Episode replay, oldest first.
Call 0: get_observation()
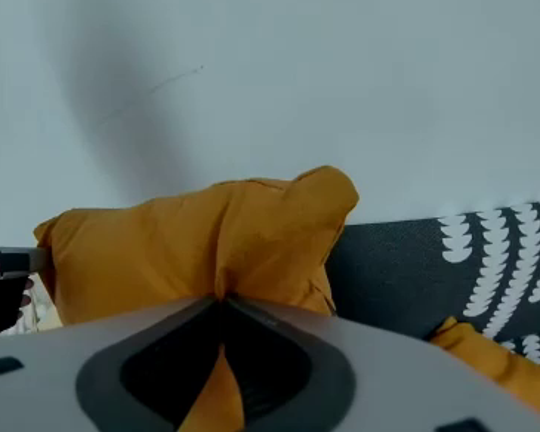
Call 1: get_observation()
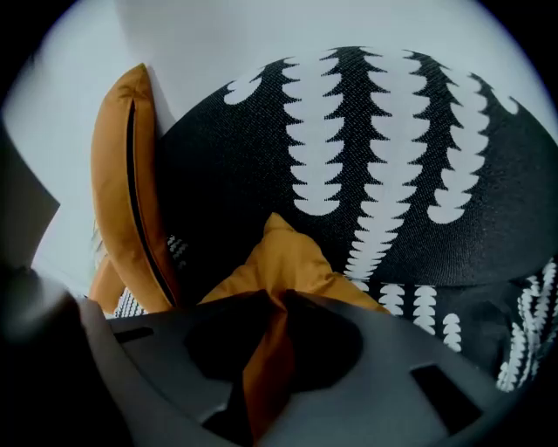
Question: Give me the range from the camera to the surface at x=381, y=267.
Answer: Around 15.0 centimetres.

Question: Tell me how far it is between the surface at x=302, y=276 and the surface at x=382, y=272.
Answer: approx 14.0 centimetres

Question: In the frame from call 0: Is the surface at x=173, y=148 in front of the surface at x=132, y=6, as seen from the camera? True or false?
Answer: False.

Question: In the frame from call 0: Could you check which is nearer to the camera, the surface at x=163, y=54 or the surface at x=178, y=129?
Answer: The surface at x=163, y=54 is closer.

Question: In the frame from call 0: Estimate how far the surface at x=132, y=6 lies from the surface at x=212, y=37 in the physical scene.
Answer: Straight line: 12.1 centimetres.

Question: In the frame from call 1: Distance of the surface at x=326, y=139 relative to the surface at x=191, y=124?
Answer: My estimate is 18.0 centimetres.

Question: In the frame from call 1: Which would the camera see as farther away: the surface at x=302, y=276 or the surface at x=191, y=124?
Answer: That would be the surface at x=191, y=124.

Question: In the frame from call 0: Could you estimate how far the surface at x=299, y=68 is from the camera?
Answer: That's 21.3 centimetres.

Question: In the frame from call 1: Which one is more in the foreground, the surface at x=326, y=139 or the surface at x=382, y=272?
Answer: It's the surface at x=326, y=139.

